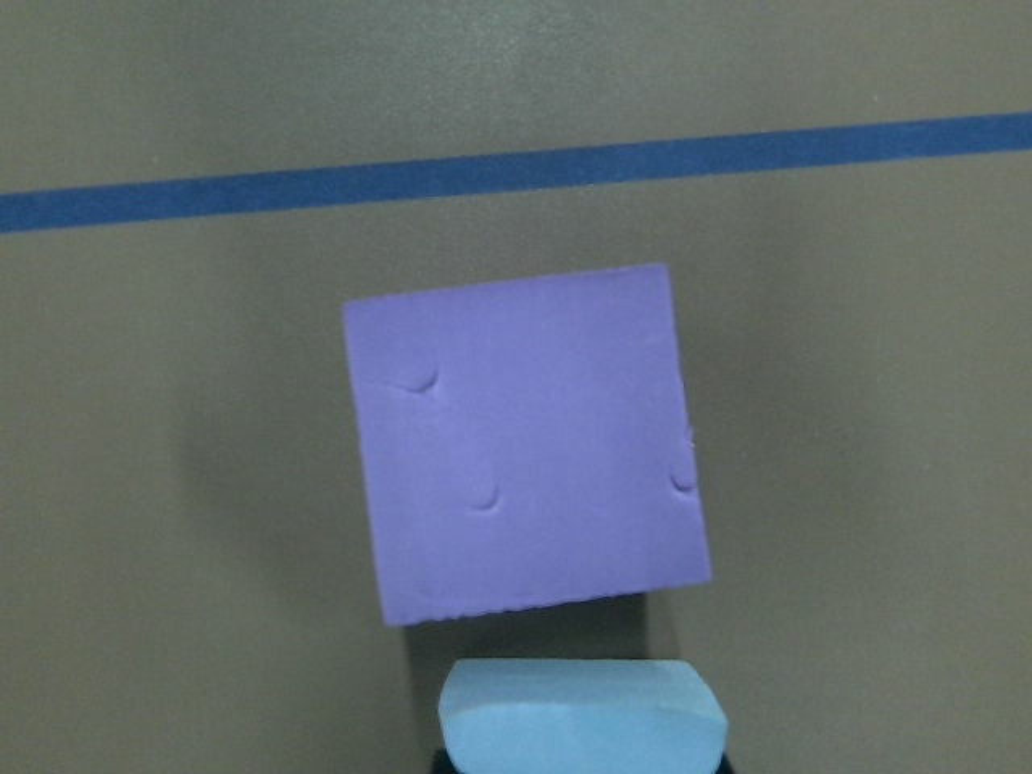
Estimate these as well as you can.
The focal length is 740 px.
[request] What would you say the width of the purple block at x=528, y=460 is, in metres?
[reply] 0.06 m
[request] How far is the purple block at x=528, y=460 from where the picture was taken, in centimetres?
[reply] 14 cm from the camera.
